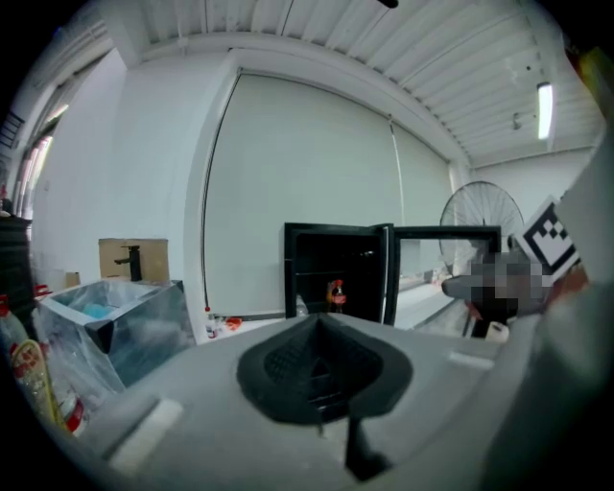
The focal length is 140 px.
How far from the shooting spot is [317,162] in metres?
1.013

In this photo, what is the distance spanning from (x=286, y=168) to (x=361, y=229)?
0.748 m

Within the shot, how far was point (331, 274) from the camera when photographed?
2.431 ft

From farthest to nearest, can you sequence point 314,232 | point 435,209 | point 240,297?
1. point 435,209
2. point 240,297
3. point 314,232

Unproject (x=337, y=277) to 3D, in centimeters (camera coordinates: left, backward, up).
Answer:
(-13.3, -73.3, -17.6)

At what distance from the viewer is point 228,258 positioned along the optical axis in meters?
0.840

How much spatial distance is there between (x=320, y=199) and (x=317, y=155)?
1.171ft

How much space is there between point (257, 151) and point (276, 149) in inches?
5.37

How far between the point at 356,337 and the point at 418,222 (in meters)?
1.881

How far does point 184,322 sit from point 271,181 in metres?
0.953

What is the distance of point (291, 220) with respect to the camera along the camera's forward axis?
96.1 centimetres

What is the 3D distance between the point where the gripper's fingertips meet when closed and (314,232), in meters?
0.333

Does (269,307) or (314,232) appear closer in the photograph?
(314,232)

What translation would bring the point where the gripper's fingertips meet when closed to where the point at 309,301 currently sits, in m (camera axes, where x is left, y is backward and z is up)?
(0.019, -0.604, -0.244)

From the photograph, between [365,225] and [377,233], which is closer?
[377,233]

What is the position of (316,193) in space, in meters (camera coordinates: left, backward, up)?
(-0.033, -1.015, 0.366)

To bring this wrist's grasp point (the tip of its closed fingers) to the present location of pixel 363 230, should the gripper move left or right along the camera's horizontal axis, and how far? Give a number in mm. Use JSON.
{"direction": "right", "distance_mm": 171}

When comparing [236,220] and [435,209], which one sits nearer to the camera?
[236,220]

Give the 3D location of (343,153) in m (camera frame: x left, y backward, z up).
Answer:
(-0.272, -1.094, 0.758)

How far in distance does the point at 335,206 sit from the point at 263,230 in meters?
0.552

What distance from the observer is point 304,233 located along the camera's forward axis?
0.424 meters

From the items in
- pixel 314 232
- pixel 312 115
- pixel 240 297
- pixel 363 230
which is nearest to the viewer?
pixel 314 232

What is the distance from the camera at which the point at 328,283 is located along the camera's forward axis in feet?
2.397

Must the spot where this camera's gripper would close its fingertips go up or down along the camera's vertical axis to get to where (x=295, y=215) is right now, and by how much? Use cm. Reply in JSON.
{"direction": "up", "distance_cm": 24.7}

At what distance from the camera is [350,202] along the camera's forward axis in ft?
3.652

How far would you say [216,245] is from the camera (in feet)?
2.672

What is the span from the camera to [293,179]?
3.142 ft
